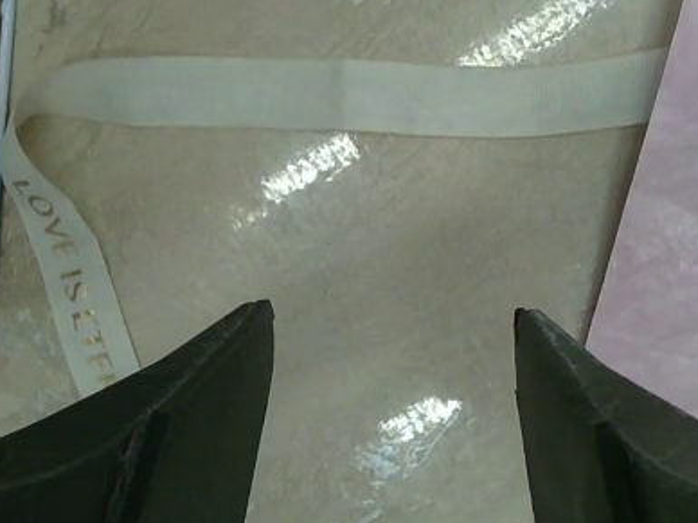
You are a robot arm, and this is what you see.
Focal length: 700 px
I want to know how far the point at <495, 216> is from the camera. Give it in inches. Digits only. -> 10
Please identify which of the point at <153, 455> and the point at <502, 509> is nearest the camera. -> point at <153, 455>
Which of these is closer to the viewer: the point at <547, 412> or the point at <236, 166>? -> point at <547, 412>
